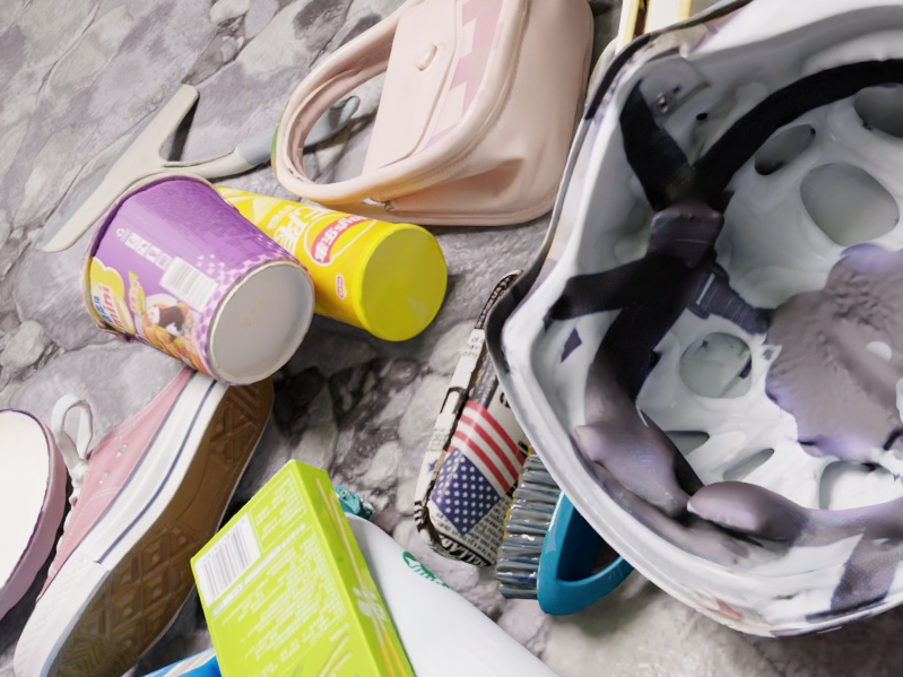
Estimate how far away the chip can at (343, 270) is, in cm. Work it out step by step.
Edge pixels: (223, 198), (438, 244)
True size across the line of sight ~ 14.7 cm
Size in the image = sqrt((438 - 223)**2 + (244 - 198)**2) = 220 px
Focal length ~ 1040 px
Depth = focal length * true size / size in the image = 1040 * 14.7 / 220 = 69.5 cm
